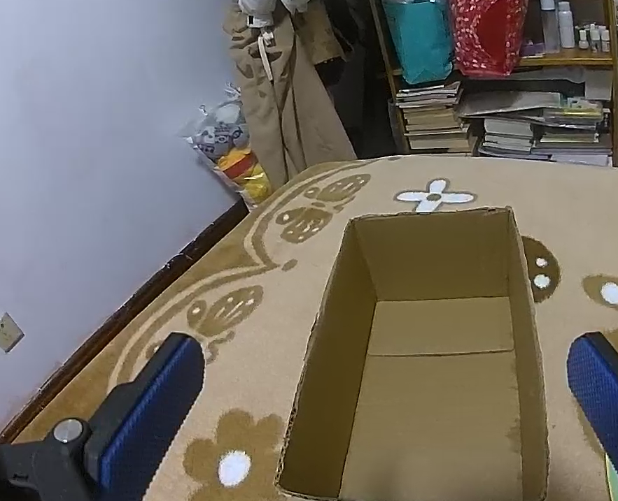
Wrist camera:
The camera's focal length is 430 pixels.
If you stretched a string from the empty open cardboard box located at (x=427, y=385) straight to pixel (x=156, y=209), how long would it be? Round it.
=> 117 centimetres.
Pixel (x=174, y=109) nearer to the lens than the empty open cardboard box located at (x=427, y=385)?
=> No.
What's the 3D distance pixel (x=290, y=15) to pixel (x=170, y=237)? Round it.
=> 79 centimetres.
hey which is further back, pixel (x=246, y=256) or pixel (x=156, y=209)
=> Pixel (x=156, y=209).
What's the extra depth of pixel (x=170, y=237) beyond pixel (x=290, y=15)? Round it.
=> 27 centimetres.
Give me the depth of pixel (x=411, y=367). Round it.
=> 36 centimetres.
Tell me the distance between pixel (x=174, y=109) and pixel (x=411, y=367). Round it.
=> 122 centimetres.
